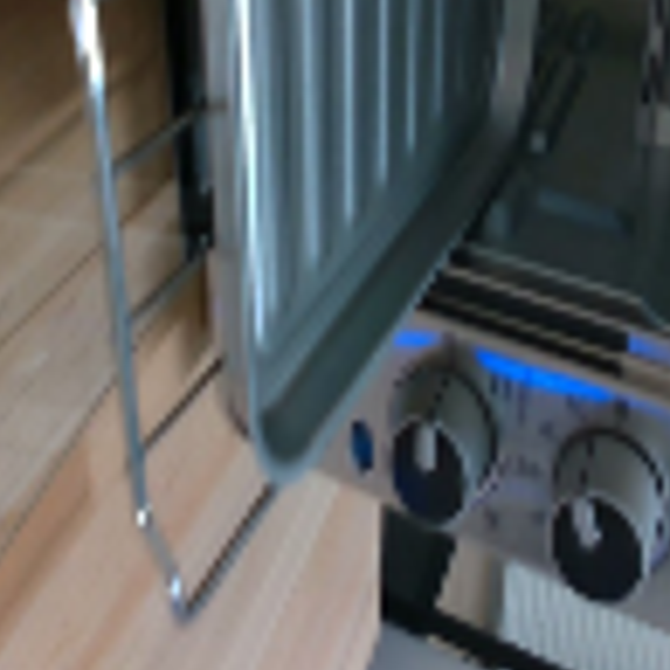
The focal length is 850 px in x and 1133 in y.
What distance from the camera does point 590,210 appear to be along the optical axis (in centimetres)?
31.9

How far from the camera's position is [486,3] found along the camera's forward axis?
31.7 cm

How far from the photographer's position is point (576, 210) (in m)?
0.319

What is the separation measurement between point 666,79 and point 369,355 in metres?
0.183

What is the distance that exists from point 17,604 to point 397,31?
0.609 feet

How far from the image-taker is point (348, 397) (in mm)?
225

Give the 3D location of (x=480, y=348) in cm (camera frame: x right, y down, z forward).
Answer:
(5.0, 0.4, 29.5)

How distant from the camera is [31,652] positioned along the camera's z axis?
0.298 meters

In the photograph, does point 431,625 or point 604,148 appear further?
point 431,625

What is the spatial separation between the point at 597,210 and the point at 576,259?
0.029 meters

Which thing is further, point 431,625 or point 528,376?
point 431,625

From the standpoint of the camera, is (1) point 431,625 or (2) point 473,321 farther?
(1) point 431,625

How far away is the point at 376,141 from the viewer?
0.805 feet

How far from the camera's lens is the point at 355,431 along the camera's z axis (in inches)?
12.93

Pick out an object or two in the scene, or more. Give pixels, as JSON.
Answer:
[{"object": "thin wire bar", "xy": [120, 286]}]

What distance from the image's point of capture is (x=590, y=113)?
1.220 feet

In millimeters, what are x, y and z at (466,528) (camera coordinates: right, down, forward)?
(49, 54, 321)

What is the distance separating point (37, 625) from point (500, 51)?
0.234 m
